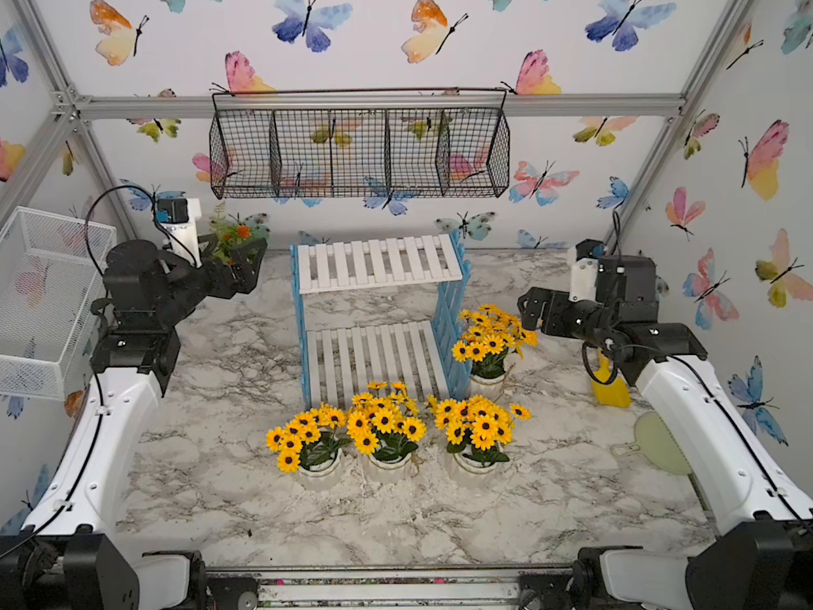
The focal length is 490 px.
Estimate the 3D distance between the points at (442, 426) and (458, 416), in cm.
3.7
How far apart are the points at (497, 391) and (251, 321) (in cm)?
54.5
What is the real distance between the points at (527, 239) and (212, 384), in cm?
84.4
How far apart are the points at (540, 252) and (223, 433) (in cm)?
87.4
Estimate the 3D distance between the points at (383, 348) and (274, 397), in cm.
24.5
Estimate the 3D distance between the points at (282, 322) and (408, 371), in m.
0.303
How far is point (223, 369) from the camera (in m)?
1.026
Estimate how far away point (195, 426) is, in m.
0.945
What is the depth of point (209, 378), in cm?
101.5
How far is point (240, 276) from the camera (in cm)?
66.6
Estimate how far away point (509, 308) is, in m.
1.127
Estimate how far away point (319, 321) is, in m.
1.104
